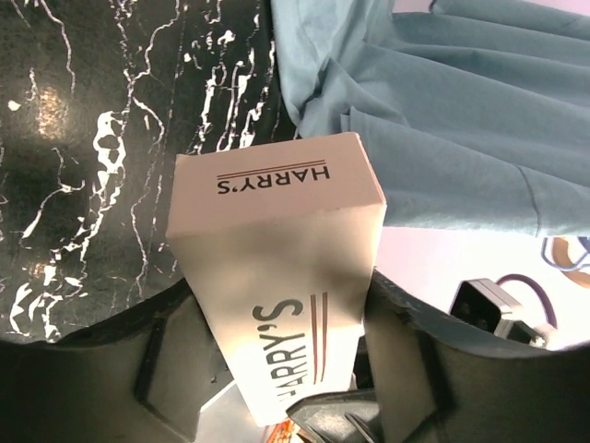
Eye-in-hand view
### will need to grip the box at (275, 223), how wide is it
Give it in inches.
Roughly 2.4 in

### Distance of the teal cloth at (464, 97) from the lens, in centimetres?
Roughly 47.9 cm

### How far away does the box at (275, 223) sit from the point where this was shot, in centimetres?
Roughly 9.2 cm

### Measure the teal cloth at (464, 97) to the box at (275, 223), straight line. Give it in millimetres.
Roughly 481 mm

